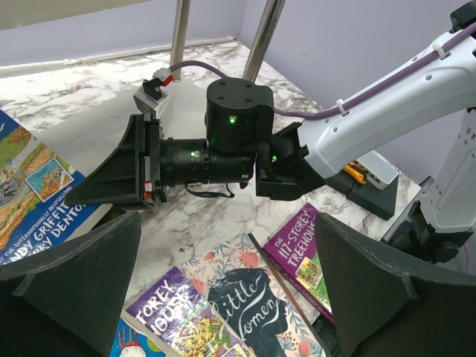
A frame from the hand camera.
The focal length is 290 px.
**Question:** Operator check: the purple book near (291, 249) left or right of TCP? Reply in plain English.
**Answer:** From the hand's current position, the purple book near (291, 249) is to the right.

**Question:** if the hand moves 30cm straight ahead, does it still fall short of the purple book near (291, 249)
**Answer:** No.

**Question:** How far do the fingertips need to slide left or right to match up with the blue book near (37, 221)? No need to be exact. Reply in plain English.
**Answer:** Seen from the wrist camera, the blue book near (37, 221) is offset from the fingertips by 20cm left.

